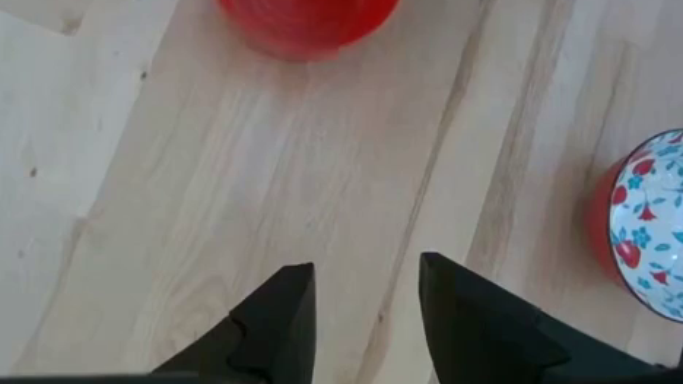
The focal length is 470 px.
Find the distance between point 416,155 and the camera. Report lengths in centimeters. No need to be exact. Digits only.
32
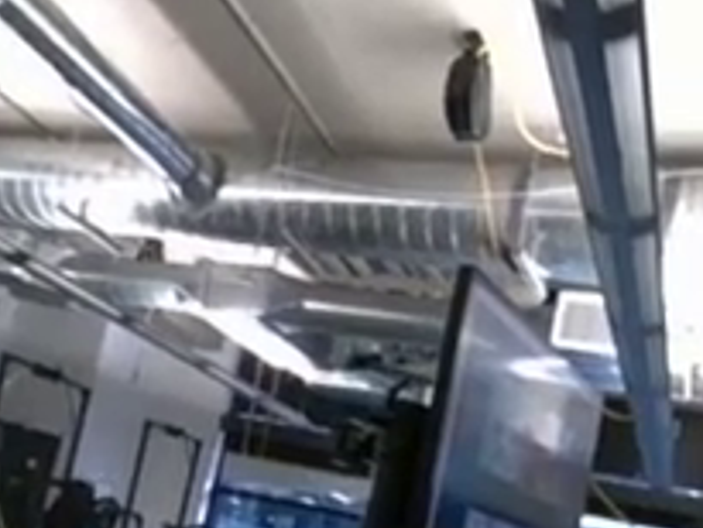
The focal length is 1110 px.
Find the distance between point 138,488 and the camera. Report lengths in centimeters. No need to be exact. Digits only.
505
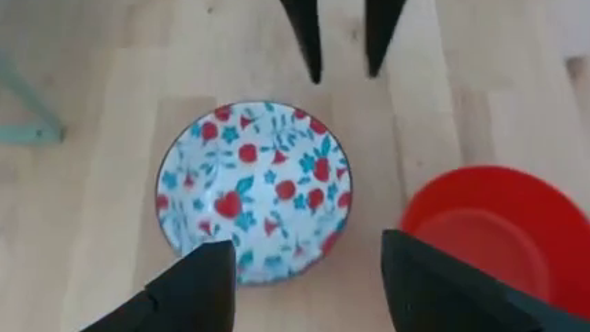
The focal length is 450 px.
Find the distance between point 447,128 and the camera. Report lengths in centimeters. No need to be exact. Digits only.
35
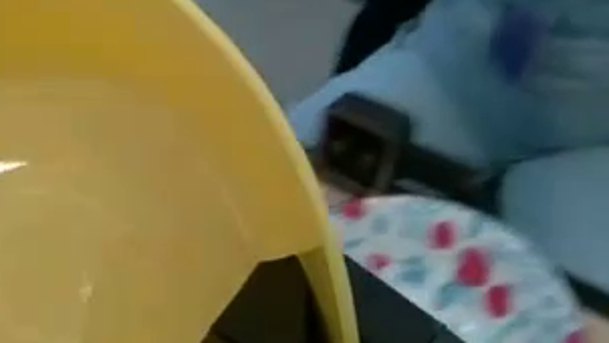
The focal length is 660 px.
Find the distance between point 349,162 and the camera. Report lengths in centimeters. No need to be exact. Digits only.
37
